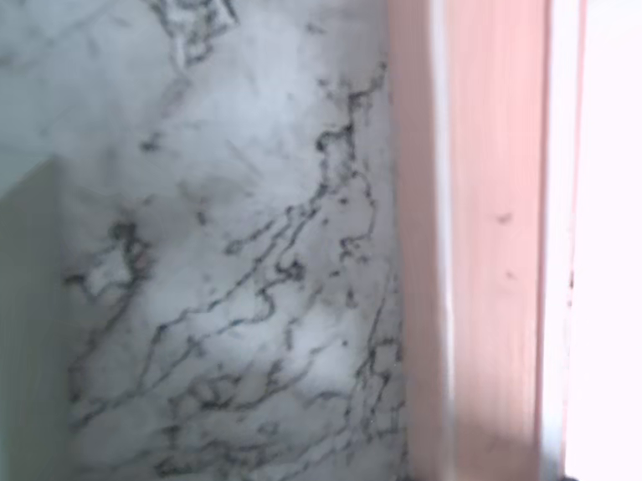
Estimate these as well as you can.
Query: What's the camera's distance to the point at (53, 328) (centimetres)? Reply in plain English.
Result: About 8.2 centimetres.
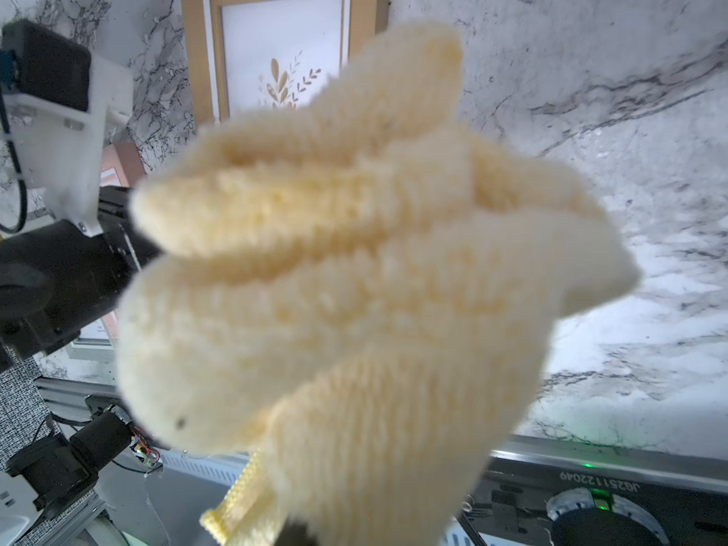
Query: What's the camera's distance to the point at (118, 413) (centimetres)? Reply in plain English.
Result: About 45.7 centimetres.
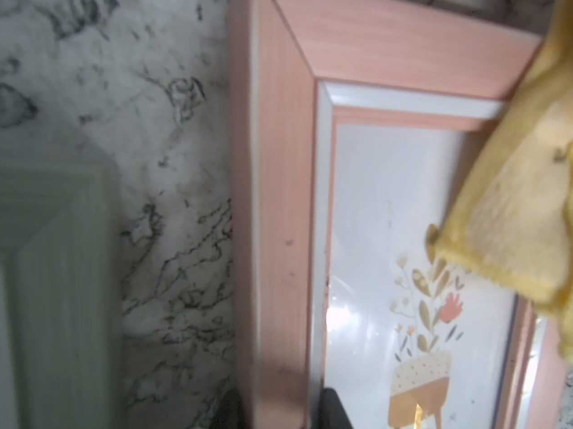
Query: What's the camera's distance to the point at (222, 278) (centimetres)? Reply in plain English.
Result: About 8.5 centimetres.
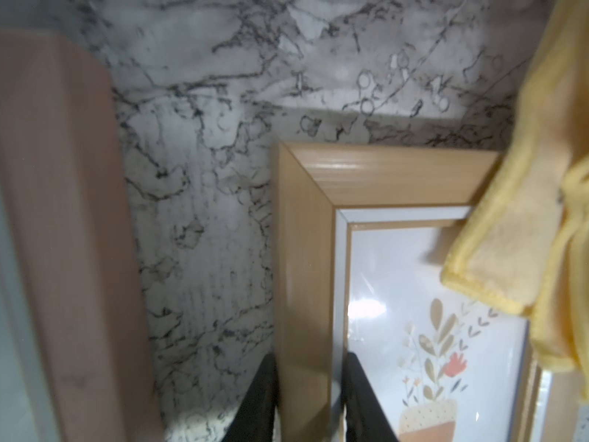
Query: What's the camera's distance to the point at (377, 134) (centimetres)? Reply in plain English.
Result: About 8.7 centimetres.
